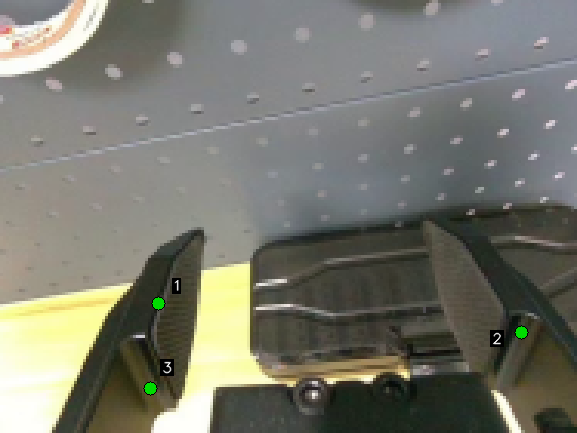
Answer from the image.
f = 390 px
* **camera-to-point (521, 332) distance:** 8.0 cm
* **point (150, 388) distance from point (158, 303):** 1.8 cm
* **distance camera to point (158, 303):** 8.6 cm
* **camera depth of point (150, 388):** 8.4 cm
